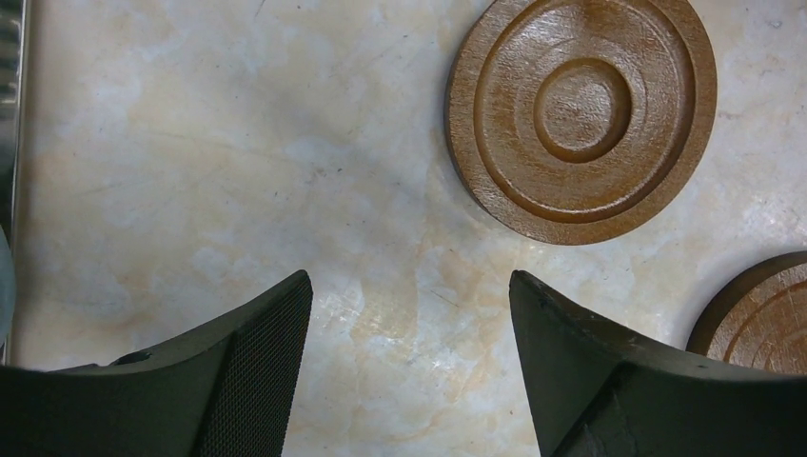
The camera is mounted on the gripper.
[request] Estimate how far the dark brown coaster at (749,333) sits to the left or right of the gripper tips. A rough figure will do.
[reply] right: 158 millimeters
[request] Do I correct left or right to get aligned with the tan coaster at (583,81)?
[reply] right
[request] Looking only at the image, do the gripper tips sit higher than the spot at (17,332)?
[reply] yes
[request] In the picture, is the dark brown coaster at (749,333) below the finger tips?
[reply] yes
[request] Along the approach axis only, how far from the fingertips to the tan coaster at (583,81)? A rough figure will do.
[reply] 70 millimeters
